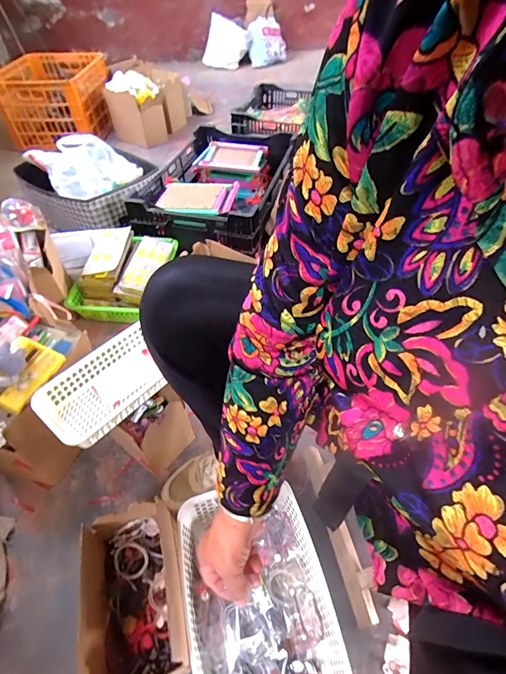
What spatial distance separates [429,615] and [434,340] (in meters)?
0.238

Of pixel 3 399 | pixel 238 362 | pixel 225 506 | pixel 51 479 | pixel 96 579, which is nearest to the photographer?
pixel 238 362

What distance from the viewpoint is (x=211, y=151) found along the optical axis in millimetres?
1416

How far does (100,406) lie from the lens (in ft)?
2.027

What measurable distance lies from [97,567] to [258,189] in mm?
1288

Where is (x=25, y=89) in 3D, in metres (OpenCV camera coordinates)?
(-1.077, -1.175, 1.747)

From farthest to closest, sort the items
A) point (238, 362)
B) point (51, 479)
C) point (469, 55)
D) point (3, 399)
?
point (51, 479), point (3, 399), point (238, 362), point (469, 55)

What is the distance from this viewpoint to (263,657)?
496 millimetres

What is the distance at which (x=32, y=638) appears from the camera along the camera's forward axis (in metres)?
0.568

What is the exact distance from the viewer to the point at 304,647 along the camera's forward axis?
0.501 meters

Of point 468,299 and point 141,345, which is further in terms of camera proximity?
point 141,345

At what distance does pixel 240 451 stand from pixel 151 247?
84.0 cm

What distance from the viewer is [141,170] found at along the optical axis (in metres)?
1.257

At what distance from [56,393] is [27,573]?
31.3 centimetres

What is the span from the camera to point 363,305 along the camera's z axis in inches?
8.97

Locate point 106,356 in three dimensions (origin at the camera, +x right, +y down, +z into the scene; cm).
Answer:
(-26.1, 3.4, 65.9)

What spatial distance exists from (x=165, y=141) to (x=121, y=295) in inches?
49.62

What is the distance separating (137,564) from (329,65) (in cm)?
65.7

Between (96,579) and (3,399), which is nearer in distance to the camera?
(96,579)

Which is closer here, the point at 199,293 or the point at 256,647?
the point at 199,293

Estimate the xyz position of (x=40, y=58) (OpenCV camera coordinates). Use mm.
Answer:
(-1215, -1589, 2106)

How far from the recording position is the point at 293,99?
1657 millimetres

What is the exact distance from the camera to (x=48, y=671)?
1.792 ft
